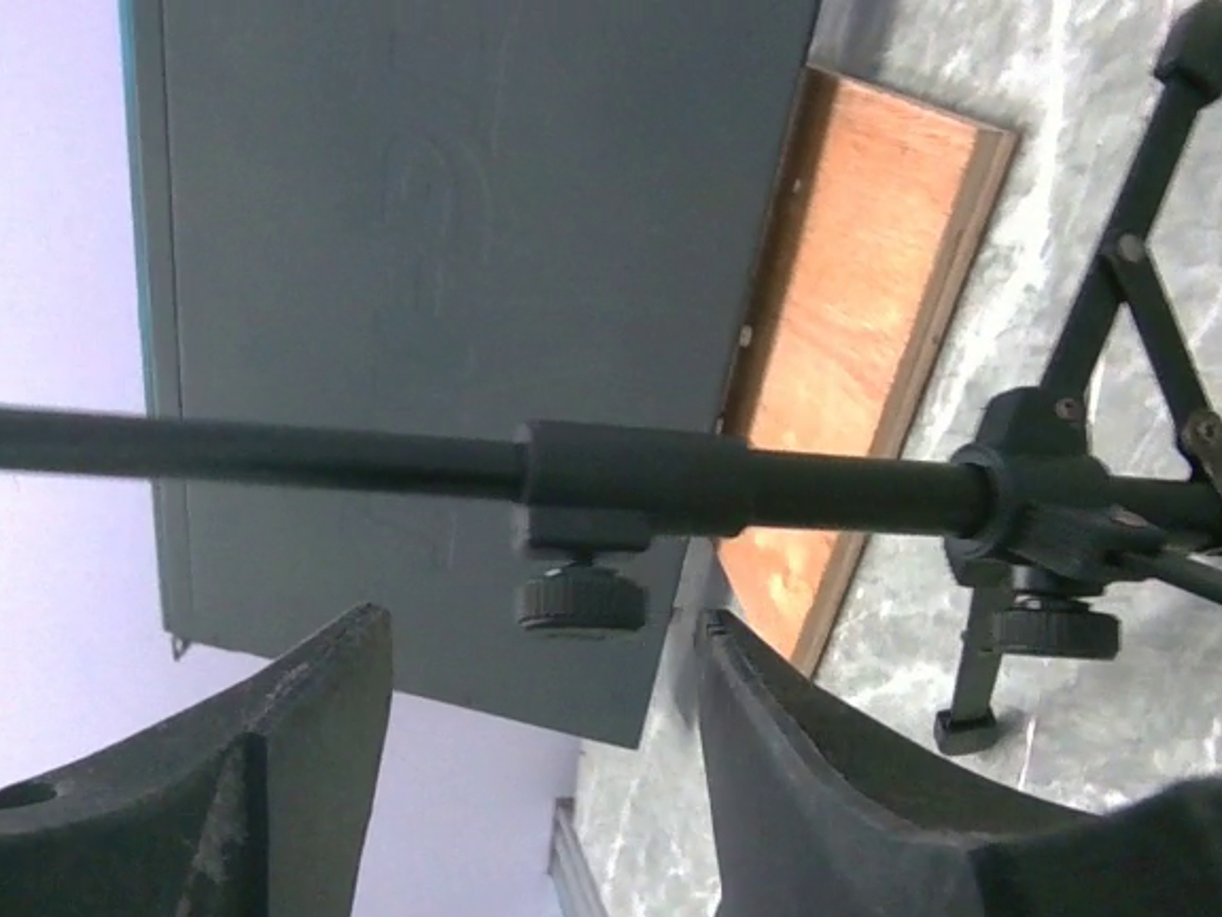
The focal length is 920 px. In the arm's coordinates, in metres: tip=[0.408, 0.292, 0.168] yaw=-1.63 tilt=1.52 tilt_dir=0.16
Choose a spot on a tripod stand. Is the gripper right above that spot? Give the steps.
Tripod stand: pixel (1057, 529)
Where the gripper would land: (574, 623)
Error right in the picture ≈ 0.016 m
Error up in the picture ≈ 0.018 m
Picture right, in the arm's axes = (cos(yaw), sin(yaw)) = (cos(-1.63), sin(-1.63)) = (-0.059, -0.998)
Picture up, in the arm's axes = (-sin(yaw), cos(yaw)) = (0.998, -0.059)
Move = error right × picture right + error up × picture up = 0.016 × (-0.059, -0.998) + 0.018 × (0.998, -0.059) = (0.017, -0.017) m
Target = tip + move = (0.408, 0.292) + (0.017, -0.017) = (0.425, 0.275) m
Length of the move = √(0.017² + (-0.017)²) = 0.024 m
Lined up (within 0.02 m)? 0.024 ≥ 0.02, so no
